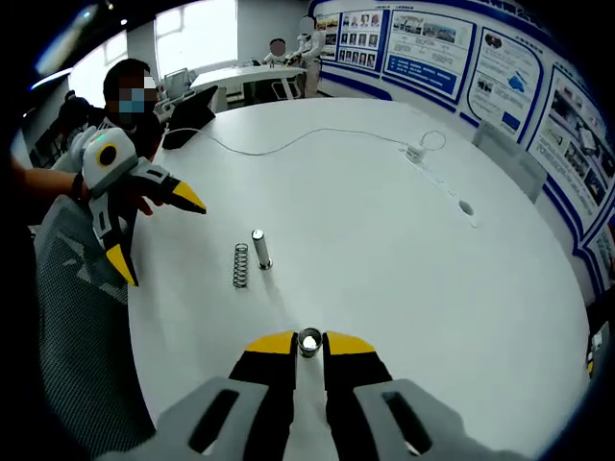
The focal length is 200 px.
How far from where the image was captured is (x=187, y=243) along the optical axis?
239mm

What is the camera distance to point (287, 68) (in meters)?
1.58

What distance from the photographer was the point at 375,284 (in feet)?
0.73

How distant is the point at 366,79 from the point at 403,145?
9.087 ft

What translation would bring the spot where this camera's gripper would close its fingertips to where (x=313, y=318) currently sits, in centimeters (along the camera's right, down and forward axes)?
(-0.2, 2.1, 7.0)

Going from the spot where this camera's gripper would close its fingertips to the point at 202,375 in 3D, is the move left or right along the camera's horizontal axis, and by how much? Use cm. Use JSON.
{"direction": "left", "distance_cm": 11.3}

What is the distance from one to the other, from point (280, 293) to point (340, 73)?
3.75 m

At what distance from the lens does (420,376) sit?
0.15 meters

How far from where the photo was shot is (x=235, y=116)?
0.53 m

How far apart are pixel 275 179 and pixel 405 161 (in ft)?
0.95

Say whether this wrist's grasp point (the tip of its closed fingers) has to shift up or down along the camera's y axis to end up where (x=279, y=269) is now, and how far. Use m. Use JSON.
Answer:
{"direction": "up", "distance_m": 0.025}

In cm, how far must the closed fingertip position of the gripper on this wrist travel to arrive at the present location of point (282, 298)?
8.9

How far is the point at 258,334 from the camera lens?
18.1 cm

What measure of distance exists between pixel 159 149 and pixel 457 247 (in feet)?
2.41

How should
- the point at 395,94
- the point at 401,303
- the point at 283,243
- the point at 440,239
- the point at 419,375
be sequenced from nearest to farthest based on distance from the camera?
the point at 419,375, the point at 401,303, the point at 283,243, the point at 440,239, the point at 395,94

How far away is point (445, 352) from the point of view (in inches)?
6.62

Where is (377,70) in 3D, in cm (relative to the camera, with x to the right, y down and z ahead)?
(89.9, -228.5, 196.8)

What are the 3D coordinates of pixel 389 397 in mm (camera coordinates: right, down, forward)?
(25, 51, 46)

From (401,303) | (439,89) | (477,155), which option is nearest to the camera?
(401,303)

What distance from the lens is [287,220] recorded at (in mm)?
273

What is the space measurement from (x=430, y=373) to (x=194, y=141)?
0.65 meters

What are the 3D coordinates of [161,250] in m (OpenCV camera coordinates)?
(-0.211, 0.018, 0.229)

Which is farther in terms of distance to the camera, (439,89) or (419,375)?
(439,89)

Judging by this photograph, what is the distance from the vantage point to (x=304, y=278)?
0.732ft

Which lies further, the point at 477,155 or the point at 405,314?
the point at 477,155

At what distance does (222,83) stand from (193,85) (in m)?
0.29

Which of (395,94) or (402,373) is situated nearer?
(402,373)
